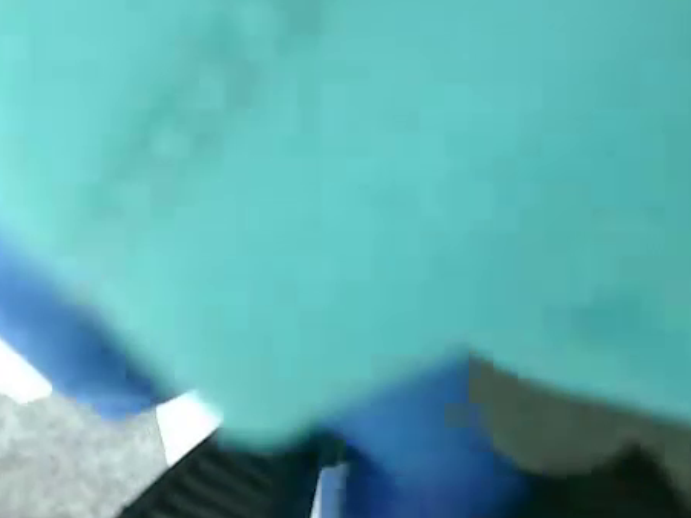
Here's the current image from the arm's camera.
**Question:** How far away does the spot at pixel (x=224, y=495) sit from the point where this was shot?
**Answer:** About 95 millimetres

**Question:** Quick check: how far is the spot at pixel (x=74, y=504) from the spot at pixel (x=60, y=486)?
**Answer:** About 5 millimetres

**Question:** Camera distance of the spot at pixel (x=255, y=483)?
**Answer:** About 98 millimetres

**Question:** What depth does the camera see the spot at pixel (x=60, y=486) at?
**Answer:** About 149 millimetres

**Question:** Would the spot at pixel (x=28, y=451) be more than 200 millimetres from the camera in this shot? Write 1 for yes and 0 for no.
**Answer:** 0

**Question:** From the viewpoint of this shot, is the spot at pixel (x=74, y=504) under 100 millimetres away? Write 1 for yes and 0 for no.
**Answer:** 0

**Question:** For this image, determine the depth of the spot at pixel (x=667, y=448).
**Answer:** About 139 millimetres

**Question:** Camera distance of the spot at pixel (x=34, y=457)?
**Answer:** About 147 millimetres

